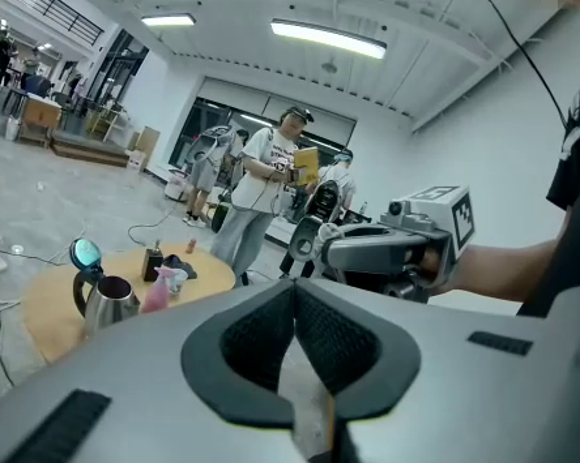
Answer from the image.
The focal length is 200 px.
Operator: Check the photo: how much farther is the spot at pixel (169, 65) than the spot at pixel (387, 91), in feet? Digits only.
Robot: 2.7
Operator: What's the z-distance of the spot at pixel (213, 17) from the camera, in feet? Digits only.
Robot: 5.3
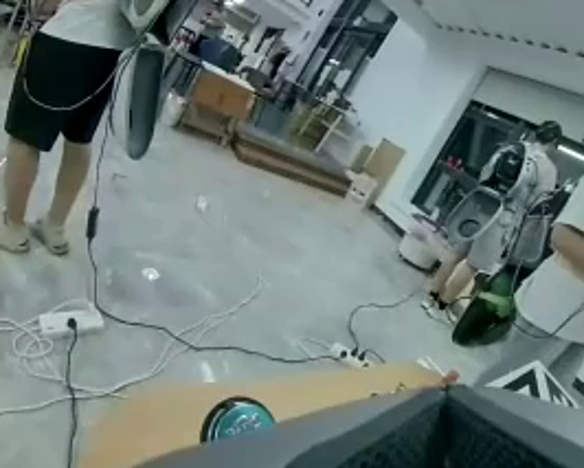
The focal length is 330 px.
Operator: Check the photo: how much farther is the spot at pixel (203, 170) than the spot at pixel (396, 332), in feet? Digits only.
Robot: 3.6
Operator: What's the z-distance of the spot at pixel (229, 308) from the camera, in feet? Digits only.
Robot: 5.5
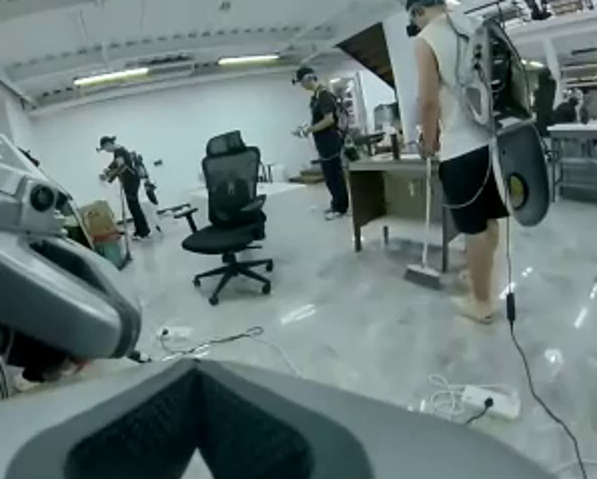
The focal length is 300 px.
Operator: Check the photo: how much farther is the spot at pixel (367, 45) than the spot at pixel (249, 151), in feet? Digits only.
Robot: 8.5
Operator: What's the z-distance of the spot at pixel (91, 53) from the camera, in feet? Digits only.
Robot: 9.8
